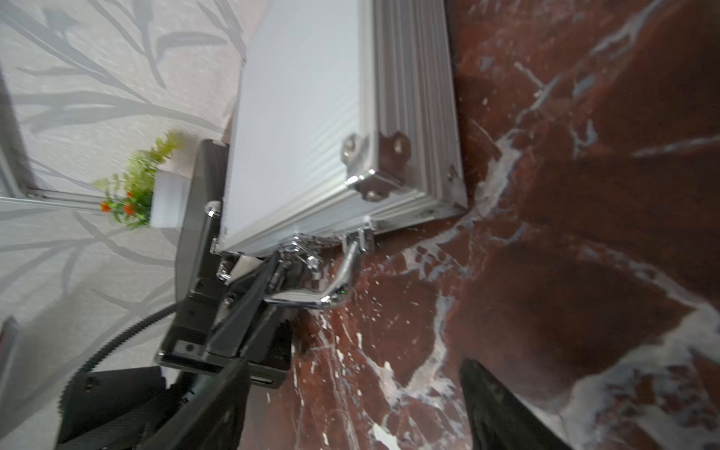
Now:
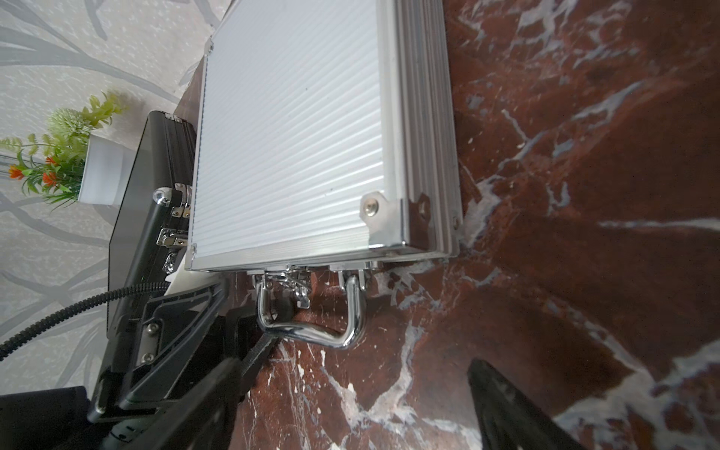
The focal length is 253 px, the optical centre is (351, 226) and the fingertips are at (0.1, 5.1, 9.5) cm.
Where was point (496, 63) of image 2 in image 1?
[504, 19]
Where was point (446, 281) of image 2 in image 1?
[473, 245]
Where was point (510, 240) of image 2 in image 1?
[535, 191]
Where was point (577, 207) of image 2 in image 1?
[606, 142]
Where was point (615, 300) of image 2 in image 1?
[662, 233]
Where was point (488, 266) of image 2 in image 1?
[515, 222]
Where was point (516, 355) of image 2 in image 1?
[554, 309]
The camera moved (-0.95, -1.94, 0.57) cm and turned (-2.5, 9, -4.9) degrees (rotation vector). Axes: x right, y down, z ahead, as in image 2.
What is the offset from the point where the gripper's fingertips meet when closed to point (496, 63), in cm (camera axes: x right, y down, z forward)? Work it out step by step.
In image 1: (504, 19)
Lens distortion: small, but non-square pixels can throw off triangulation
Depth: about 13.1 cm
Right of the camera: about 7.5 cm
Down from the camera: about -7.9 cm
Offset = (right, down, depth) - fingertips = (7.5, -7.9, 13.1) - (0.1, 5.1, 9.5) = (7.4, -13.0, 3.6) cm
Would the fingertips close on that exact spot? no
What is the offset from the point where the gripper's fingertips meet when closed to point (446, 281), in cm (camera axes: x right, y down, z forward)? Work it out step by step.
In image 1: (473, 245)
Lens distortion: small
Without the rotation = (473, 245) rotated by (2.5, -9, 4.9) degrees = (425, 241)
Shift in y = 241 - 281 = -40 px
Pixels from centre = 241 - 226 = 15 px
Depth = (focal length * move down - pixels from centre * move ahead) / shift = (253 * (-1.94) - 15 * 0.57) / (-40) = (-490.82 - 8.55) / (-40) = -499.37 / (-40) = 12.5 cm
Right of the camera: about 4.7 cm
Down from the camera: about 2.5 cm
Offset = (right, down, depth) - fingertips = (4.7, 2.5, 12.5) - (0.1, 5.1, 9.5) = (4.6, -2.6, 3.0) cm
Would the fingertips close on that exact spot? no
